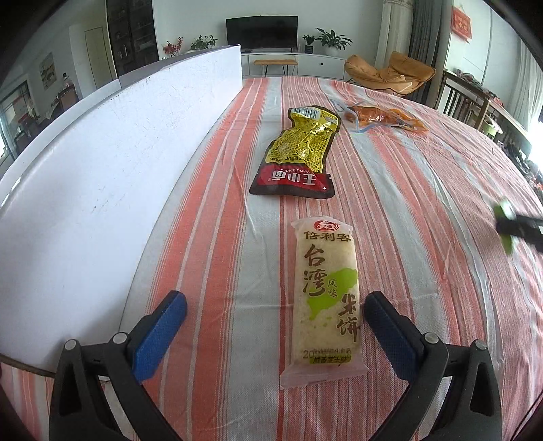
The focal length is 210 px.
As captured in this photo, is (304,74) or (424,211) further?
(304,74)

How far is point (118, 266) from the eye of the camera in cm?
10.3

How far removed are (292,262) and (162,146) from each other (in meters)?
0.135

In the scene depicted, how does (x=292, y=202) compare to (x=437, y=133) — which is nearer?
(x=292, y=202)

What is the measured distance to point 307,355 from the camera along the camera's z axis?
8.6 cm

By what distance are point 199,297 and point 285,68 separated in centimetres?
276.8

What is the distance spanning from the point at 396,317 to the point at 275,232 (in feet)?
0.307

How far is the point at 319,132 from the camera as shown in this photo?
21.1 cm

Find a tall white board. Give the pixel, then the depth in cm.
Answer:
[102,163], 8.0 cm

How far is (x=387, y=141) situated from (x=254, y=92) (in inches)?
10.46

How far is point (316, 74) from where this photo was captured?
198.9 centimetres

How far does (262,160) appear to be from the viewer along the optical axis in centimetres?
18.8

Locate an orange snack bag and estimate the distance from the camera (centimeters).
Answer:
[380, 117], 25.4 centimeters

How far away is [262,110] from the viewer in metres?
0.274

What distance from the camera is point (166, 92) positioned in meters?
0.124

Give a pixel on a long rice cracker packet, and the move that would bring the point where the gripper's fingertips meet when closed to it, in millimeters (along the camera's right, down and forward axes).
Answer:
[326,299], offset (26, -2, -33)

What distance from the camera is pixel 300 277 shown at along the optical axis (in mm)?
109

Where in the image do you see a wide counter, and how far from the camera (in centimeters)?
(390, 190), 17.1 centimeters

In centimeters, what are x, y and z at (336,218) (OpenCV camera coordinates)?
(4.6, -1.1, 15.1)

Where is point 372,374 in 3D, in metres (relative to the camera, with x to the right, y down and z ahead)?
(0.054, 0.078, 0.087)

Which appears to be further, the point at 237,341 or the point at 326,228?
the point at 326,228
